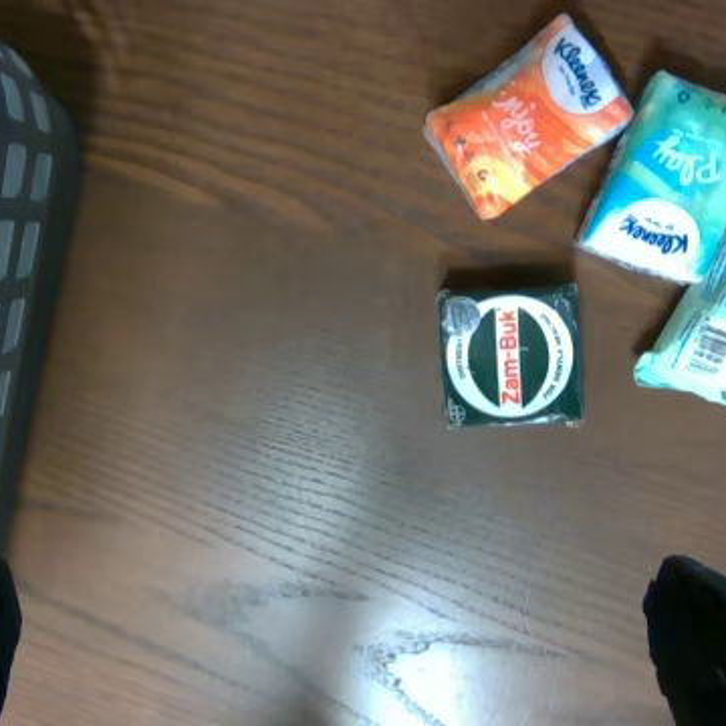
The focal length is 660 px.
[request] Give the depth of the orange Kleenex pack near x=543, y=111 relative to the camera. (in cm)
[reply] It's about 26.8 cm away.
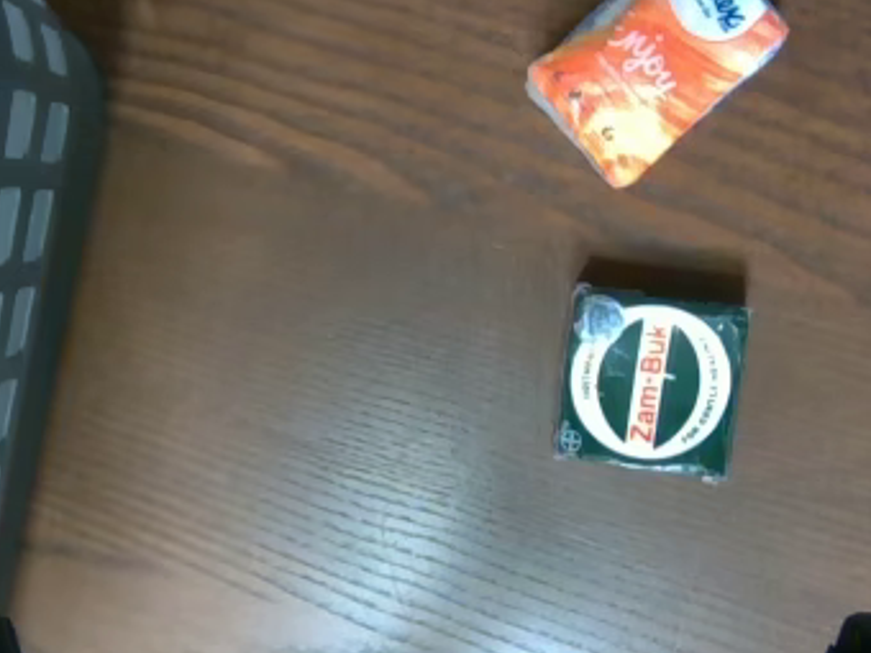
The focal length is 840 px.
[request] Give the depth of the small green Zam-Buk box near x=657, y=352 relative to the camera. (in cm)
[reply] It's about 29.4 cm away.
